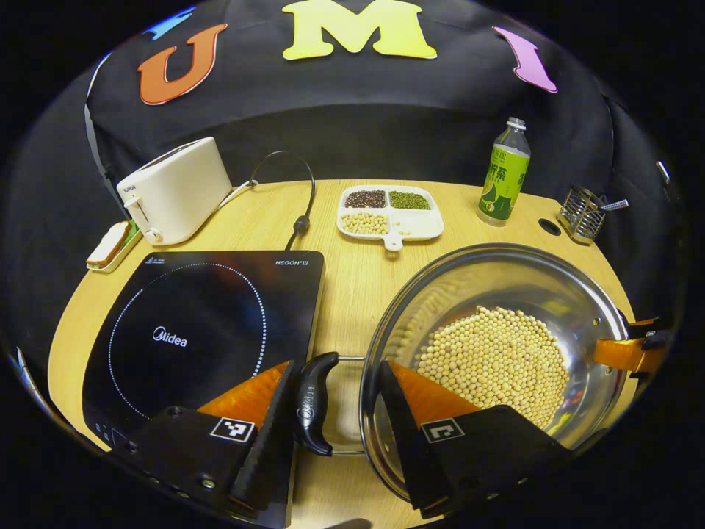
**What's the range from the camera to the white divided tray near (390, 214)?**
About 32.0 cm.

**From this vantage point, how far off is the cream toaster near (174, 189)?**
26.3 cm, roughly.

**Say whether pixel (477, 377) is located less than 8 cm from the camera that shot this. Reply YES or NO.**
NO.

